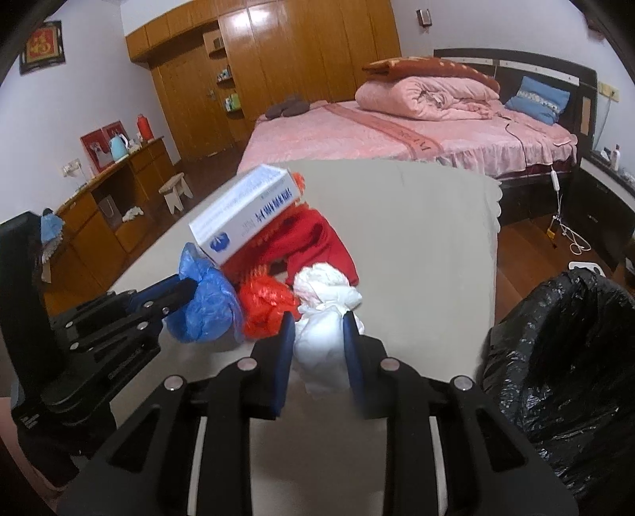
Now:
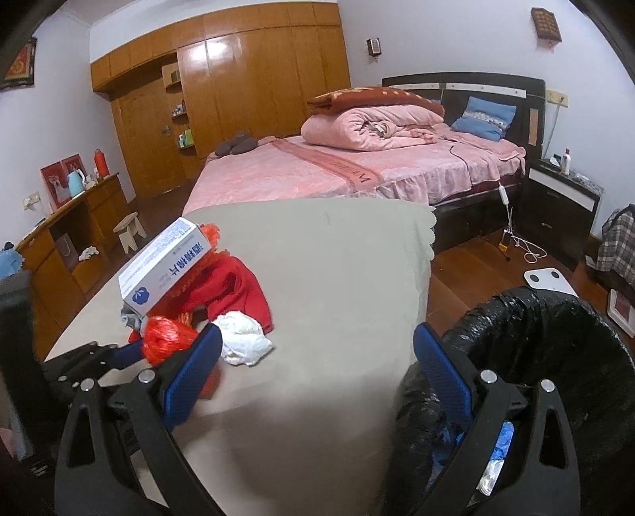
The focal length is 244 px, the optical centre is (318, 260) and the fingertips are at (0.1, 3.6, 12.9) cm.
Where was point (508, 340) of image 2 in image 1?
[569, 318]
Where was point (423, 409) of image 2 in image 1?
[512, 367]
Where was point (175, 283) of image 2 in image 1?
[258, 231]
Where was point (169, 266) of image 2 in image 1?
[255, 211]
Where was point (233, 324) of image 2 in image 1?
[325, 275]
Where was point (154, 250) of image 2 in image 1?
[235, 195]
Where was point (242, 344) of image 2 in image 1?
[335, 296]
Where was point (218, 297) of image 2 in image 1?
[300, 249]
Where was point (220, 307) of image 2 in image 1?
[304, 259]
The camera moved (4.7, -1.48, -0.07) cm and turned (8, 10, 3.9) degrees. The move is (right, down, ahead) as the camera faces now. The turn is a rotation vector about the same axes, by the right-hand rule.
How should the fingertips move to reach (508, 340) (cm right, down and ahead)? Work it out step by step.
In image 1: (569, 318)
Lens distortion: too large to triangulate
Depth by eye ≈ 17.5 cm
Right of the camera ≈ 18.7 cm
Down from the camera ≈ 7.9 cm
From the fingertips = (right, down, depth) − fingertips = (18.7, 7.9, 17.5) − (0.1, 3.6, 12.9) = (18.6, 4.3, 4.6) cm
Between the fingers? no
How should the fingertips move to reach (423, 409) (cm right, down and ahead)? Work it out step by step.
In image 1: (512, 367)
Lens distortion: too large to triangulate
Depth by eye ≈ 12.3 cm
Right of the camera ≈ 6.7 cm
Down from the camera ≈ 9.5 cm
From the fingertips = (right, down, depth) − fingertips = (6.7, 9.5, 12.3) − (0.1, 3.6, 12.9) = (6.6, 5.9, -0.6) cm
Between the fingers? no
